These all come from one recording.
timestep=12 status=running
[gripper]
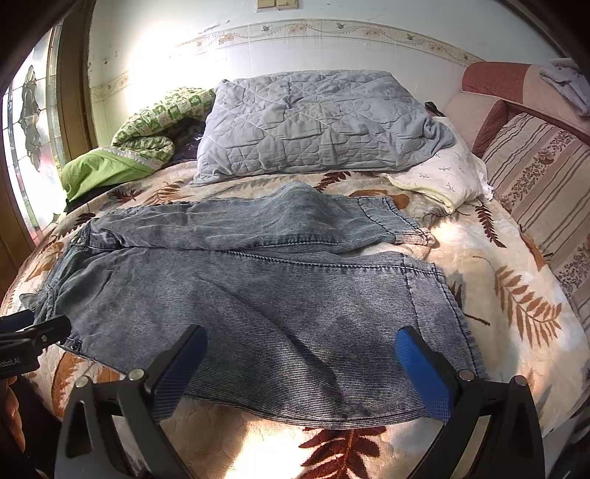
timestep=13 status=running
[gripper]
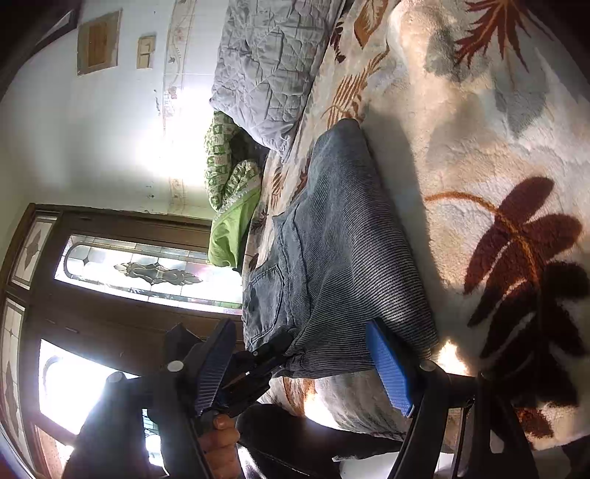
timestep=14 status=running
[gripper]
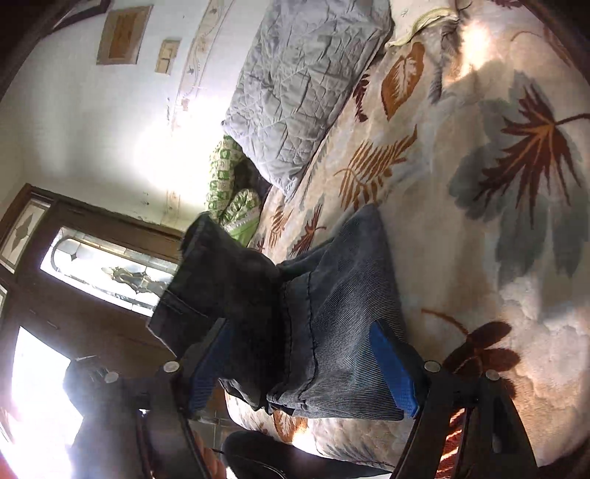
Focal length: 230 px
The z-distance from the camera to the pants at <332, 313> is 21.7cm.
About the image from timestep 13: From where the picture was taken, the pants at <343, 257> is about 14.2cm away.
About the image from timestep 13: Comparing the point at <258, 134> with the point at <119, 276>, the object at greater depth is the point at <119, 276>.
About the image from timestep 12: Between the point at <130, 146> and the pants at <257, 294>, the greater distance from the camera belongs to the point at <130, 146>.
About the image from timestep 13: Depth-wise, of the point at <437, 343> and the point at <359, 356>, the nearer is the point at <437, 343>.
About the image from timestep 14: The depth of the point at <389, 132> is 24.3cm.
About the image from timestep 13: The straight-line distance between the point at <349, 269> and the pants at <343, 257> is 1.3cm.
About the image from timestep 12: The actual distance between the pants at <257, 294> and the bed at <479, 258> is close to 29.2cm.
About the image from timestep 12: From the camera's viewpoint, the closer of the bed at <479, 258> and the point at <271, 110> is the bed at <479, 258>.
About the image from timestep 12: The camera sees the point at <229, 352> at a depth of 16.5cm.
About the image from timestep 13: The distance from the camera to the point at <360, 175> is 13.3cm.
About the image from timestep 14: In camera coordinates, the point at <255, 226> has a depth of 77.3cm.
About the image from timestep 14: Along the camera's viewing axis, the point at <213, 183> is 74.1cm out.
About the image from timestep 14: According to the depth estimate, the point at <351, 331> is 18.2cm from the camera.
